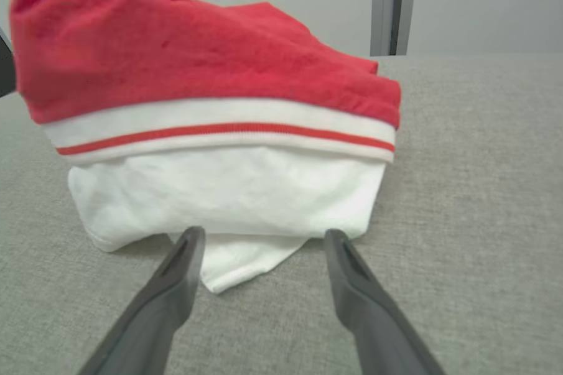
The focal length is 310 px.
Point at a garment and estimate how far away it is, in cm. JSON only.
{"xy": [218, 123], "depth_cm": 11.6}
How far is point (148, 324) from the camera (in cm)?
7.0
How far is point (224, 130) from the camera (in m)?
0.116
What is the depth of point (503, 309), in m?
0.108
